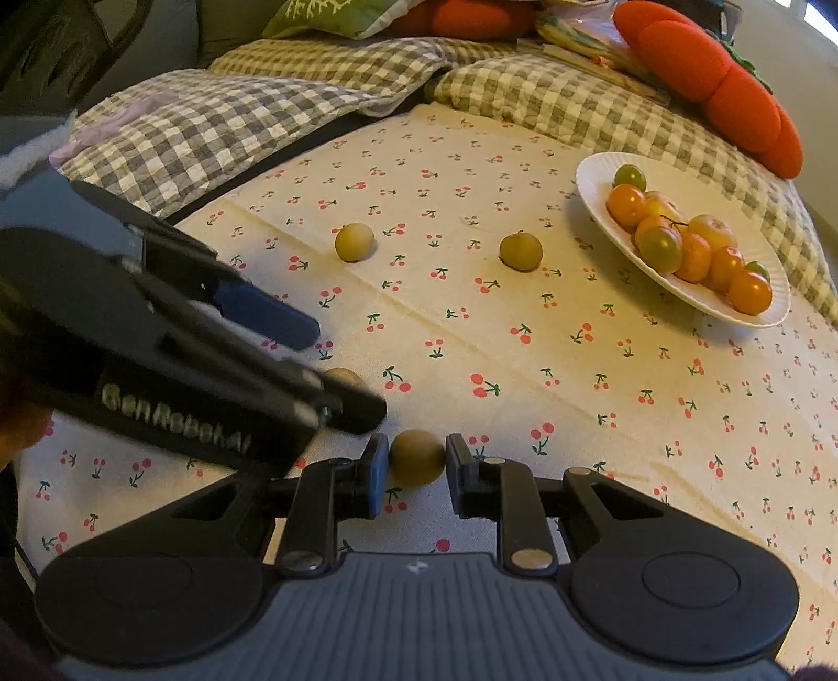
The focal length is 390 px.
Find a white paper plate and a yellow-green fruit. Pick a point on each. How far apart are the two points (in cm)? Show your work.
White paper plate: at (694, 197), depth ≈ 28.4 cm
Yellow-green fruit: at (417, 452), depth ≈ 14.1 cm
Difference in the image plane ≈ 33.1 cm
Depth difference = 28.4 - 14.1 = 14.3 cm
Total distance = √(difference in the image plane² + depth difference²) = √(33.1² + 14.3²) = 36.1 cm
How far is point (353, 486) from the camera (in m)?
0.097
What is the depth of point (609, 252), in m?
0.276
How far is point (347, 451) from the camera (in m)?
0.184
